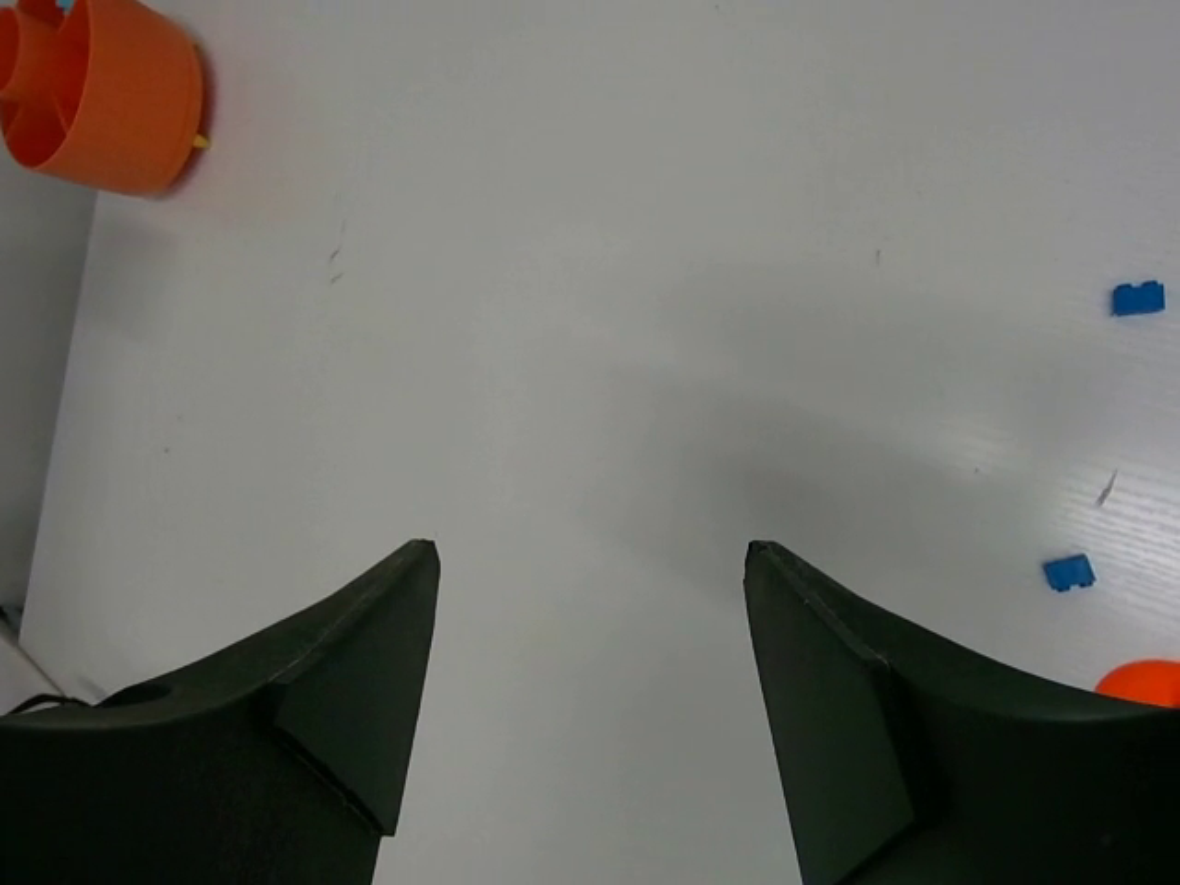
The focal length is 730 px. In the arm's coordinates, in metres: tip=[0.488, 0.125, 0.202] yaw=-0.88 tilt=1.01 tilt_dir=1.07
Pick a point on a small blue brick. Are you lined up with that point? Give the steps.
Small blue brick: at (1066, 572)
Where the gripper would land if lowered straight down: (833, 517)
Offset right in the image: about 0.091 m
Offset up in the image: about -0.021 m
Image right, in the arm's axes = (cos(yaw), sin(yaw)) = (cos(-0.88), sin(-0.88)) = (0.637, -0.771)
Image up, in the arm's axes = (-sin(yaw), cos(yaw)) = (0.771, 0.637)
Move = offset right * image right + offset up * image up = 0.091 * (0.637, -0.771) + (-0.021) * (0.771, 0.637) = (0.042, -0.084) m
New position = tip + move = (0.488, 0.125) + (0.042, -0.084) = (0.530, 0.041) m
Length of the move = sqrt(0.042^2 + (-0.084)^2) = 0.094 m
Lined up (within 0.02 m)? 0.094 >= 0.02, so no
